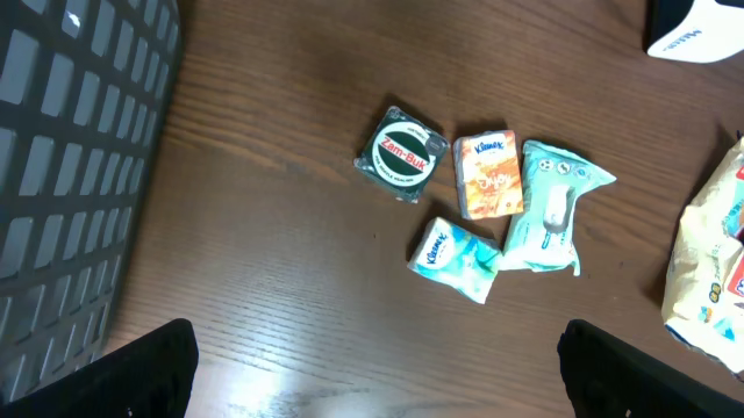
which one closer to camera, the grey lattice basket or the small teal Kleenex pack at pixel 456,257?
grey lattice basket
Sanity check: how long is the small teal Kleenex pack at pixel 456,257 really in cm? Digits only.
7.2
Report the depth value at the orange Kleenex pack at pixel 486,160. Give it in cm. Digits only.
32.8
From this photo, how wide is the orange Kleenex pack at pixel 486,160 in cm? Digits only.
5.4
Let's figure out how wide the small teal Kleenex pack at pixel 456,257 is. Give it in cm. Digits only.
4.8
